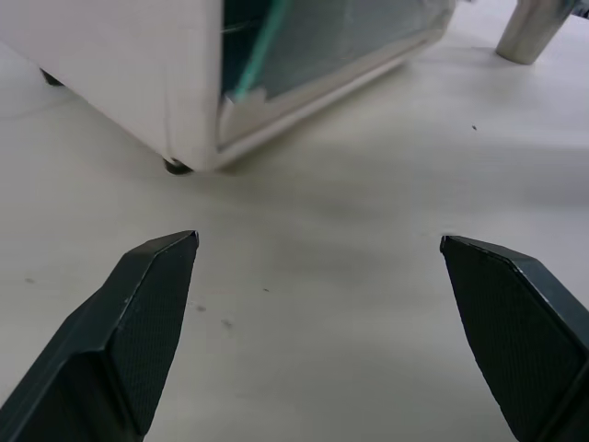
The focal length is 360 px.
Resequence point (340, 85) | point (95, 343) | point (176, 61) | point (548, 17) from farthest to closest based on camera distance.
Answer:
point (548, 17) → point (340, 85) → point (176, 61) → point (95, 343)

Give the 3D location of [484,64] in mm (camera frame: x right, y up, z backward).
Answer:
(204, 169, -384)

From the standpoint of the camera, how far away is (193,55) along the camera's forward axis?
13.2cm

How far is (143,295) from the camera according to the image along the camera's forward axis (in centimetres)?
6.7

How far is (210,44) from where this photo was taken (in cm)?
12.7

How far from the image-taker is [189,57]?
0.133 metres

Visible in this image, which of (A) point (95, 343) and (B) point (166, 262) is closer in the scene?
(A) point (95, 343)

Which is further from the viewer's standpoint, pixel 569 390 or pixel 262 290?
pixel 262 290

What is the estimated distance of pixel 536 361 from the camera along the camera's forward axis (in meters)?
0.064

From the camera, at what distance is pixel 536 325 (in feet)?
0.213

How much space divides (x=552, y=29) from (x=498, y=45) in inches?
2.09

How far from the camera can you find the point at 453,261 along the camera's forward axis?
9.7cm

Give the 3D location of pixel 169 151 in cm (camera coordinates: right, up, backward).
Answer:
(-6.0, 3.4, -17.6)

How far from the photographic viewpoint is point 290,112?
0.202 metres

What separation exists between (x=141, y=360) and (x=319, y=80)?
0.185 meters

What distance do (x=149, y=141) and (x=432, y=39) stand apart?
282mm

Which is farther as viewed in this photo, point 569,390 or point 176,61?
point 176,61

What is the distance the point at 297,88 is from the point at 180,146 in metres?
0.070

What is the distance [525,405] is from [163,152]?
0.557 ft

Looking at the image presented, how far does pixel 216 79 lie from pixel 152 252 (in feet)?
0.294

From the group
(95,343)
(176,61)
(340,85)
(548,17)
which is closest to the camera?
(95,343)

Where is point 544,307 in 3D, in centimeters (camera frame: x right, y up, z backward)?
(4.5, -1.5, -6.4)

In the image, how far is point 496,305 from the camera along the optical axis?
0.076 meters
